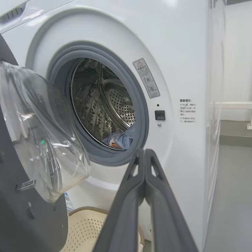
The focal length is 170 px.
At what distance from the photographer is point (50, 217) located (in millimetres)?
222

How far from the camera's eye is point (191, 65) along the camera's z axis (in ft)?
0.888

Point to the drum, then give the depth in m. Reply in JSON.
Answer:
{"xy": [105, 101], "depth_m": 0.753}

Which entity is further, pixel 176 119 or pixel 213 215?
pixel 213 215

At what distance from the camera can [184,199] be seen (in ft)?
1.268

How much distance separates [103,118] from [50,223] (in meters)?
0.536

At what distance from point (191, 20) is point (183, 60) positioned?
0.189ft

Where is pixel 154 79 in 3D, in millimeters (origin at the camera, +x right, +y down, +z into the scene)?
(57, -90, 329)

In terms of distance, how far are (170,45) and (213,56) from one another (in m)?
0.079

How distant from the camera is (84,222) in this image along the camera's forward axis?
0.578 metres

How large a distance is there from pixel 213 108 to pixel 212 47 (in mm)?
138

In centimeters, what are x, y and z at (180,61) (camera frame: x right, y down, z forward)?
(9.1, -10.8, 27.7)

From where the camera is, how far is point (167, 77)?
0.981 ft

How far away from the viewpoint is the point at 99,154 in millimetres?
523

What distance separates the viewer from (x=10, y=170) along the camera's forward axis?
7.21 inches

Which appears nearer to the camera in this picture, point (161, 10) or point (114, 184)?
point (161, 10)

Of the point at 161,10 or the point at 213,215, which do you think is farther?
the point at 213,215

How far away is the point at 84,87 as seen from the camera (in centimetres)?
66.6
